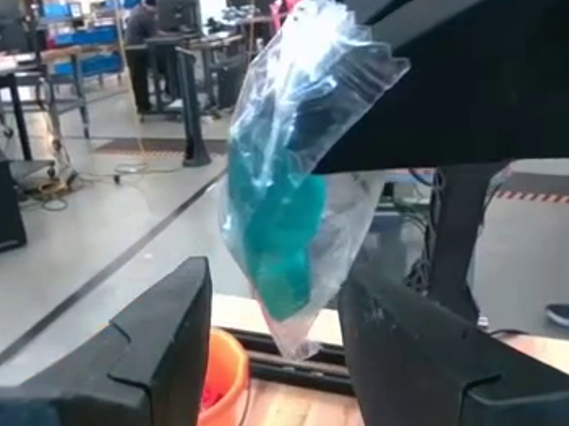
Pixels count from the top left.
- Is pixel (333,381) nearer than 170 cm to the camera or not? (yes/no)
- Yes
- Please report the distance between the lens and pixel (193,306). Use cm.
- About 8.1 cm
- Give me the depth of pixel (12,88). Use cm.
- About 400.2 cm
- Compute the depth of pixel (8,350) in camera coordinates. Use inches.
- About 88.5 in
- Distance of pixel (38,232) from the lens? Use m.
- About 3.441 m
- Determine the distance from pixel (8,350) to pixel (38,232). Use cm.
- About 136.6 cm
